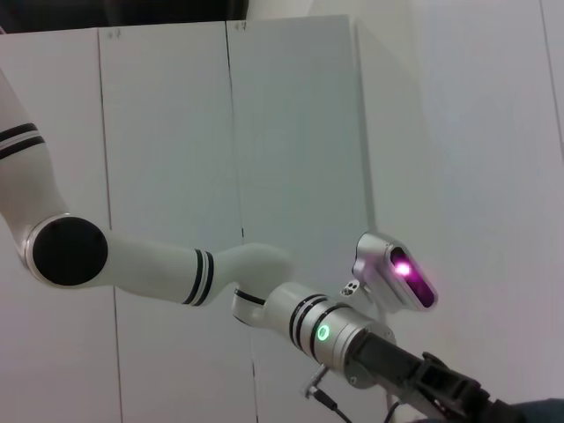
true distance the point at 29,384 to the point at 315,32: 1.22 m
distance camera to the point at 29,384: 1.38 m
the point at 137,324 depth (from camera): 1.41 m
